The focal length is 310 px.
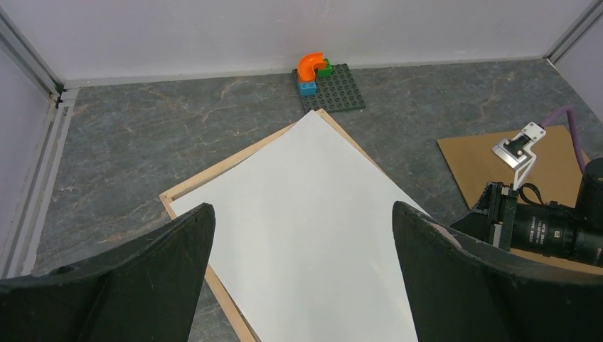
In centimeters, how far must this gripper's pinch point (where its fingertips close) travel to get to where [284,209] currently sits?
36.5

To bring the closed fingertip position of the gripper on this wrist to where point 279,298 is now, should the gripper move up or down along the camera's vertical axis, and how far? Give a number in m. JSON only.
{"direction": "down", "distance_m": 0.161}

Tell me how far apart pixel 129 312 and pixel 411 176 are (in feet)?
1.776

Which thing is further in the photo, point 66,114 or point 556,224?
point 66,114

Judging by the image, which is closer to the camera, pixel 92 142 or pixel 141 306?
pixel 141 306

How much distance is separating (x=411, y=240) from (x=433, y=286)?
0.89 inches

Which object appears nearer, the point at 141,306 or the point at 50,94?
the point at 141,306

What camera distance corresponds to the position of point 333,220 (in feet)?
1.663

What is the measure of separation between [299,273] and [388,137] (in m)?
0.314

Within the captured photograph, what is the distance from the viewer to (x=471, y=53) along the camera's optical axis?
0.747 metres

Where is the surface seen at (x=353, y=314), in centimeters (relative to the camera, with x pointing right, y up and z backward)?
(6.7, -20.2, -43.6)

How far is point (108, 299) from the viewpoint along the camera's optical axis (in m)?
0.069

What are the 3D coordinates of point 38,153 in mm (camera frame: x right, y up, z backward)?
(-484, 34, -550)

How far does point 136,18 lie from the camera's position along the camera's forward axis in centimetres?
54.8

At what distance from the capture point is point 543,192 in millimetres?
567

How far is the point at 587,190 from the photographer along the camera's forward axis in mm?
303

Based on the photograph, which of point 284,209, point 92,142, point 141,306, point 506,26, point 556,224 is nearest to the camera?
point 141,306

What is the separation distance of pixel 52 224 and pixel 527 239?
25.73 inches

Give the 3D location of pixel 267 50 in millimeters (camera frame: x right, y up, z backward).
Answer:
(-82, 257, -648)

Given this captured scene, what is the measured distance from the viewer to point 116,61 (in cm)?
61.0

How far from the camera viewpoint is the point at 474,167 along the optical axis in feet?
1.909

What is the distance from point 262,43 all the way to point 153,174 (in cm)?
33.7

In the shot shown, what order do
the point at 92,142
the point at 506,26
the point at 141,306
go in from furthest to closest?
the point at 506,26 > the point at 92,142 > the point at 141,306

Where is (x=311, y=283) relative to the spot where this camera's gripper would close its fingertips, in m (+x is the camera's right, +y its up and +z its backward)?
(0.009, -0.145, -0.305)

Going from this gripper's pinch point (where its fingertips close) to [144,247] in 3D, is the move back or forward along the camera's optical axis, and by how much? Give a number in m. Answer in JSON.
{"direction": "back", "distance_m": 0.058}

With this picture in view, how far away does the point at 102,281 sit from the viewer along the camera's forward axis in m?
0.067

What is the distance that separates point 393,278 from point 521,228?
0.191 metres
